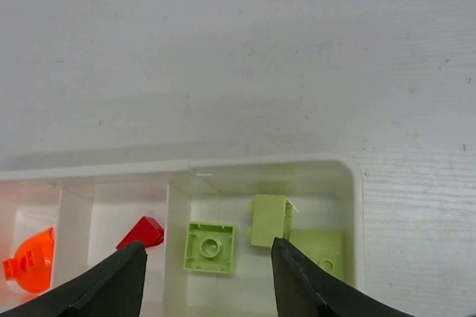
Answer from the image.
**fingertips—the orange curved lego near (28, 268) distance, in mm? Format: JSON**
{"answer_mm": 219}

